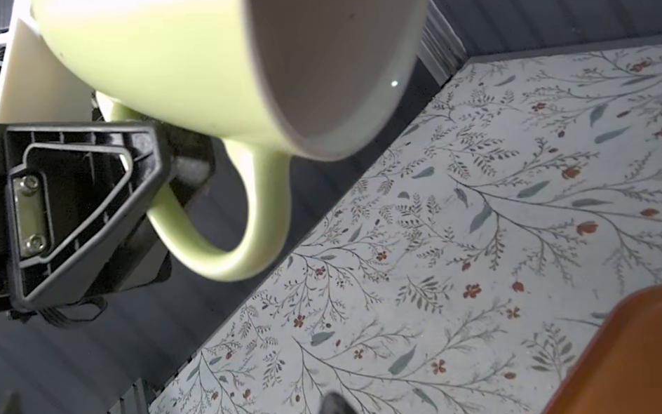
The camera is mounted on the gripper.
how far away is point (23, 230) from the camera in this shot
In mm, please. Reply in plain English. 148 mm or so.
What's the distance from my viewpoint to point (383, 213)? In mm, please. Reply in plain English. 694 mm or so.
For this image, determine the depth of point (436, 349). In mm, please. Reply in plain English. Roughly 505 mm from the viewpoint.
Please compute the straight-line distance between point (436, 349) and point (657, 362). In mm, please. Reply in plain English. Roughly 151 mm.
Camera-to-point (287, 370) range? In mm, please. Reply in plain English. I'd estimate 588 mm.
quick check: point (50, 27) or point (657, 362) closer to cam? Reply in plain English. Point (50, 27), I think.
